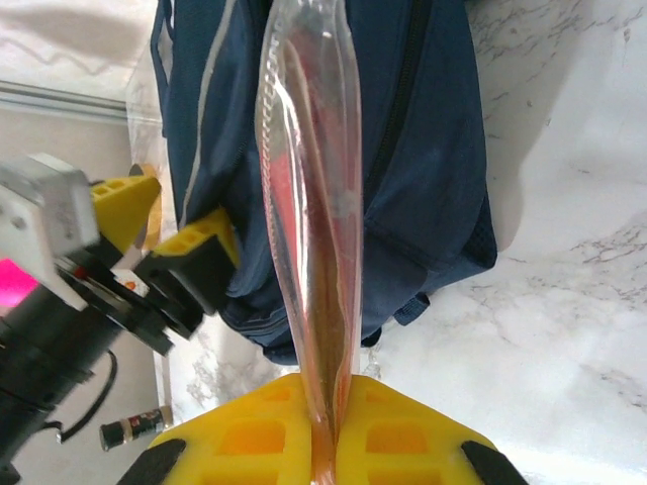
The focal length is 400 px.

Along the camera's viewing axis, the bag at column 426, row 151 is 19 cm out.
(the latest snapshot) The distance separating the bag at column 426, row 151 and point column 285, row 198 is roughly 13 cm.
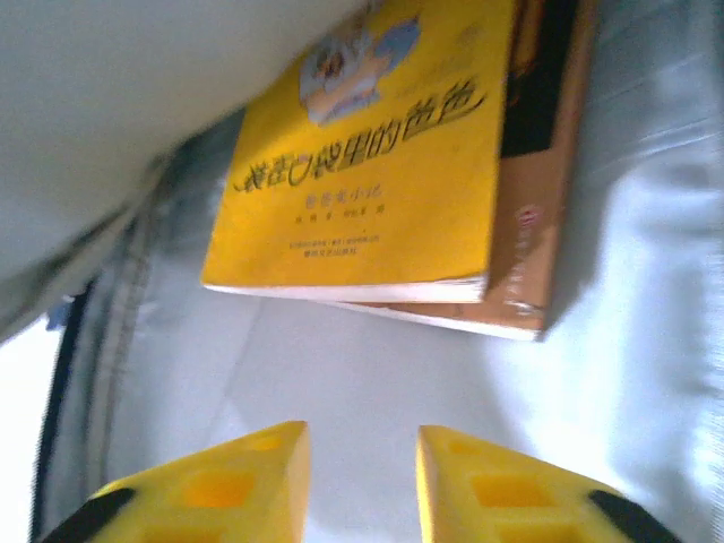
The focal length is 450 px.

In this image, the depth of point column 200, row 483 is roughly 7 cm.
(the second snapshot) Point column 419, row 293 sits 17 cm from the camera.
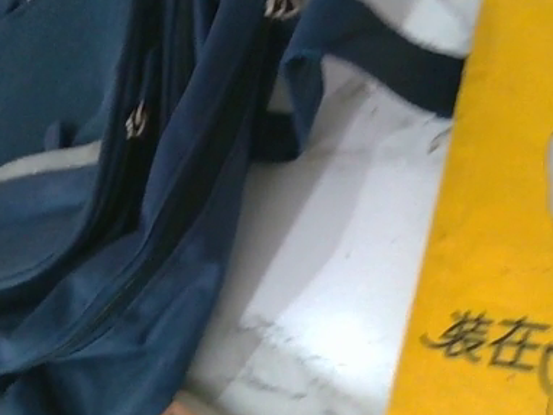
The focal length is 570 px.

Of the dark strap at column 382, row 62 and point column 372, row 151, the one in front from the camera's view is the dark strap at column 382, row 62.
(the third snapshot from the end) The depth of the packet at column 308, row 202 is 7 cm.
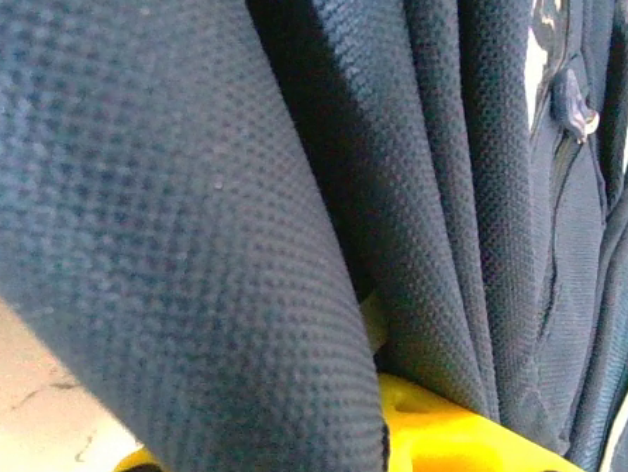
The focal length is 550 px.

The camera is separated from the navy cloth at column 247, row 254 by 5 cm.
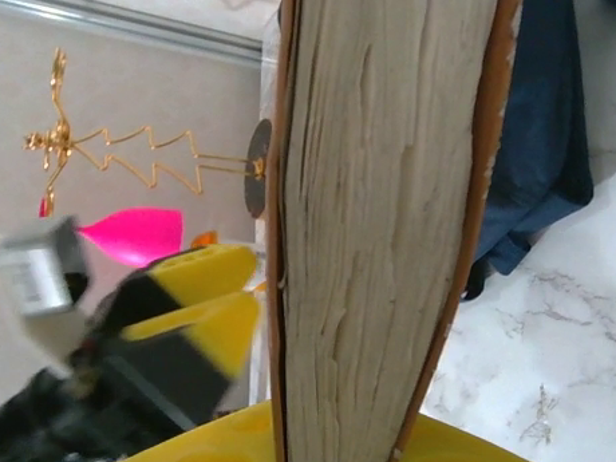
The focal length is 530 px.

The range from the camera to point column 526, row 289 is 34 cm.
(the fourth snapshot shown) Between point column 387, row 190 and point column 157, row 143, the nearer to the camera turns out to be point column 157, row 143.
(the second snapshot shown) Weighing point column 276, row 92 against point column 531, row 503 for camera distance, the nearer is point column 531, row 503.
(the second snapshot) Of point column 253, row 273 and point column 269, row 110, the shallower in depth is point column 253, row 273.
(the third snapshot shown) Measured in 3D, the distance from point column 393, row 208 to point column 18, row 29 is 23 cm.
